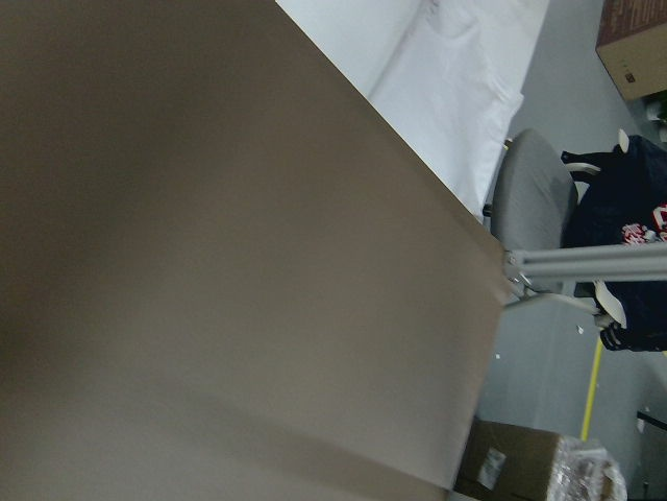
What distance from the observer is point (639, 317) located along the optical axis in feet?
4.38

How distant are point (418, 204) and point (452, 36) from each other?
356mm

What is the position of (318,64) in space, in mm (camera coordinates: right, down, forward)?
(-15, -174, 455)

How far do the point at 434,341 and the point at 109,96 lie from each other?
382mm

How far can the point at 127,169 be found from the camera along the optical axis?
0.33 meters

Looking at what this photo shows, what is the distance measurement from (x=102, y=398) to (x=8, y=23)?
0.795 feet

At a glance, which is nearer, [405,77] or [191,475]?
[191,475]

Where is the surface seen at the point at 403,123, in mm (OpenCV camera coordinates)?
(92, -167, 641)

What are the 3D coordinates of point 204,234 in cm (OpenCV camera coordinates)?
(-9.8, -1.1, 36.4)

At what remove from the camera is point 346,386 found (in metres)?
0.44

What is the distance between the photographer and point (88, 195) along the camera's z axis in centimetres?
31.5

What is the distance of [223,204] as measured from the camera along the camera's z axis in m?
0.38

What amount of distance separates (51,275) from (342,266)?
236 mm

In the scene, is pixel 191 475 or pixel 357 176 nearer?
pixel 191 475

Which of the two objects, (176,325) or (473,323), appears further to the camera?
(473,323)

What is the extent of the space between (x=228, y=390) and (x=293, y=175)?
18.6 centimetres

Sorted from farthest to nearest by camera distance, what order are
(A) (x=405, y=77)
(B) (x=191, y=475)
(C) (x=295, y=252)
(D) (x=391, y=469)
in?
(A) (x=405, y=77), (D) (x=391, y=469), (C) (x=295, y=252), (B) (x=191, y=475)

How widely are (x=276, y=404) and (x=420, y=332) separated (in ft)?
0.61

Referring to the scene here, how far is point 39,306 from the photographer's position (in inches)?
11.45

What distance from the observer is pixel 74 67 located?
320 millimetres

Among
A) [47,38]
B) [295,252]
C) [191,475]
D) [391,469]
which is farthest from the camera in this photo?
[391,469]

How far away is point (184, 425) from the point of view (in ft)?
1.11

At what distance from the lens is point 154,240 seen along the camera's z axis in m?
0.34
